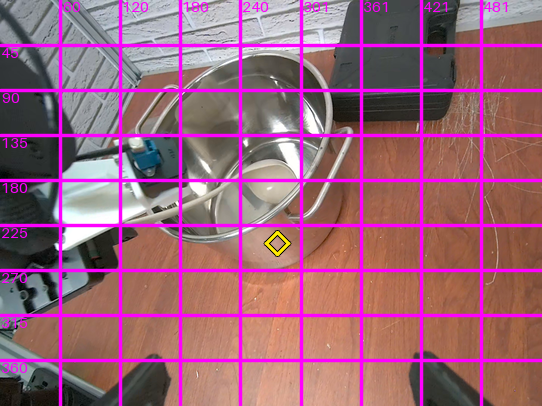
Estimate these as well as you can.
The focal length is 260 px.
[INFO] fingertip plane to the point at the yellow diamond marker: 21 cm
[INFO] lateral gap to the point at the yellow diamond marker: Left by 2 cm
